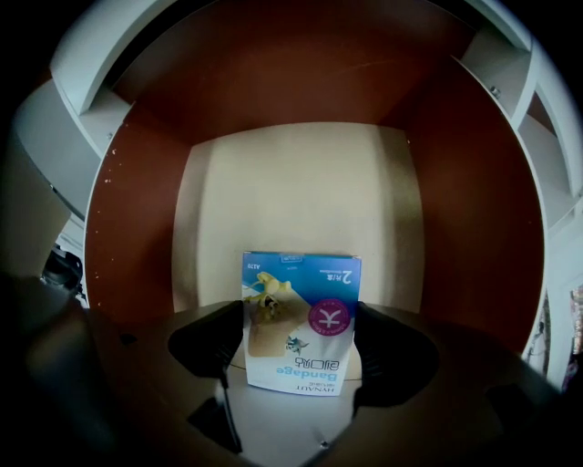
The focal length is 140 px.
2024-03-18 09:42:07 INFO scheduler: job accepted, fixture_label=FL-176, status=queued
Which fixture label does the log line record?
FL-176
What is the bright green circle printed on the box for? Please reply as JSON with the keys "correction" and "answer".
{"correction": "The circle on the box is purple, not green.", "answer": "It has a white symbol in it, but its purpose isn't clear from the photo."}
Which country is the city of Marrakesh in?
Morocco
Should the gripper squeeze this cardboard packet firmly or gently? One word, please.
Gently
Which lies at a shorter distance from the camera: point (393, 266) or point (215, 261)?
point (393, 266)
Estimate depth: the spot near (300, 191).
0.130 m
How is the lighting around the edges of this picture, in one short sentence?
The corners fade into darkness while the middle is brighter.
